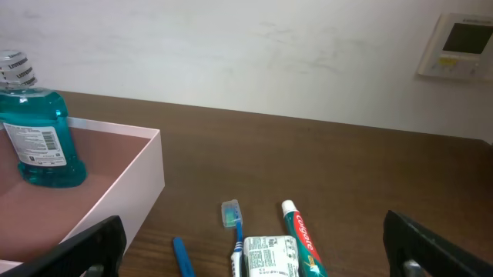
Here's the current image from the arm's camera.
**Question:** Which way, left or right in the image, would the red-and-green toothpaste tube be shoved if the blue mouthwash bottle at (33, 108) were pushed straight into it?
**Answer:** Right

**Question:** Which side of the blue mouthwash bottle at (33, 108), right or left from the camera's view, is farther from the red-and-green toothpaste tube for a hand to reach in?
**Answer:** Left

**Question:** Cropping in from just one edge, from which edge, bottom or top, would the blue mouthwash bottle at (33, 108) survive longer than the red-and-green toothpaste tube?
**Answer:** Bottom

